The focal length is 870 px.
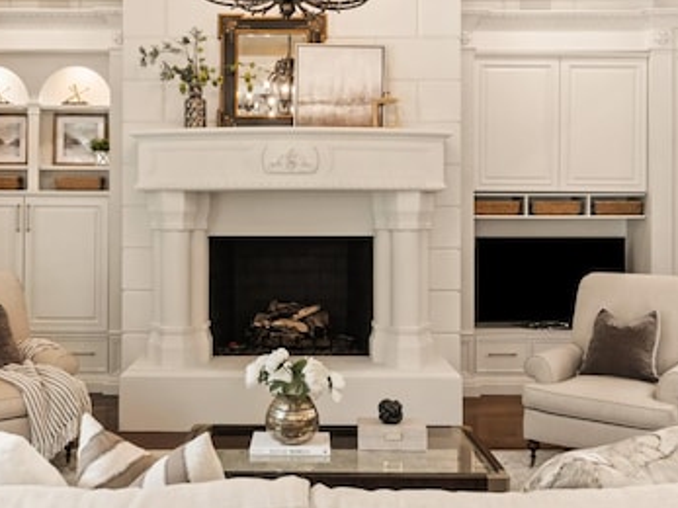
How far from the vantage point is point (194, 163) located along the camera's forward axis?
5033 millimetres

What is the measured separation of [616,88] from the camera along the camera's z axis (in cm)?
617

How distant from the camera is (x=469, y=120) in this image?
6093mm

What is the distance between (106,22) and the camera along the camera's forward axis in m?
6.00

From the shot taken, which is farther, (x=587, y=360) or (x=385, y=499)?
(x=587, y=360)

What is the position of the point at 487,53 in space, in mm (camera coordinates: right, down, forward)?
(1030, -1397, 6095)

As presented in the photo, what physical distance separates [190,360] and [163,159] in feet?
3.96

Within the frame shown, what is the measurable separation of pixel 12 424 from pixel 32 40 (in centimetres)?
314

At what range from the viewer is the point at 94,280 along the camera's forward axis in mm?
6038

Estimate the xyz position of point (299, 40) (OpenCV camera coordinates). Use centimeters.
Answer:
(-24, -133, 535)

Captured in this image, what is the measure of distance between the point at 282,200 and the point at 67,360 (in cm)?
166

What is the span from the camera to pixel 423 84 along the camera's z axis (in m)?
5.41

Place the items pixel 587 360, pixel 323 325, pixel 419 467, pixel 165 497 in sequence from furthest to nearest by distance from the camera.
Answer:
pixel 323 325 > pixel 587 360 > pixel 419 467 > pixel 165 497

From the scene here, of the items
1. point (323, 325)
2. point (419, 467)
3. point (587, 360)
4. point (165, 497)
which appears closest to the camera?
point (165, 497)

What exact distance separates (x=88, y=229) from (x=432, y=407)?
2.69 metres

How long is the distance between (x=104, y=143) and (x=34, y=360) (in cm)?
220

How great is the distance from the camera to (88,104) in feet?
20.5

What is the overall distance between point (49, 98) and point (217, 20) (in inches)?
68.6

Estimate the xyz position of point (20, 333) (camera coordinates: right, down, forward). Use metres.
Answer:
(-1.73, 0.43, 4.64)

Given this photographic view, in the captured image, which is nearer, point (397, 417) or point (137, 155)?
point (397, 417)

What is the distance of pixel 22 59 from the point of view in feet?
20.6

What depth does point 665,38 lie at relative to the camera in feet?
20.0

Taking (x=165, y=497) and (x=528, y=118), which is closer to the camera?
(x=165, y=497)
